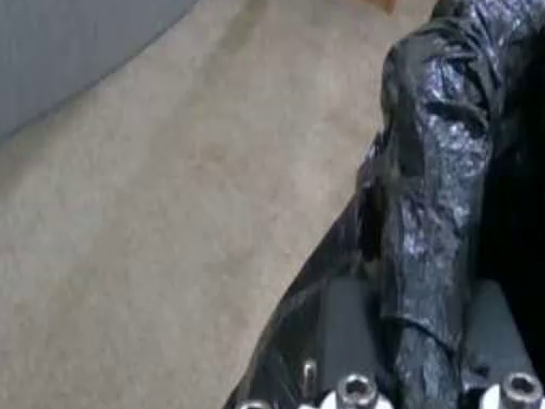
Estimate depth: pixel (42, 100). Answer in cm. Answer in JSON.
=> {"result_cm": 77.6}
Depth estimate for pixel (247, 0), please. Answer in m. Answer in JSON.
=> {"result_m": 1.181}
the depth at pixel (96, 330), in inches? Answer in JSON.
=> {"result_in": 23.3}
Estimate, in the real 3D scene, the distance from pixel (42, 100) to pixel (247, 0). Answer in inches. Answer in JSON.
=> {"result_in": 20.8}
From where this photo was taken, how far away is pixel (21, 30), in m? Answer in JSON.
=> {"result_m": 0.709}
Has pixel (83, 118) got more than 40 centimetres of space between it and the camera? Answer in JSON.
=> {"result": true}
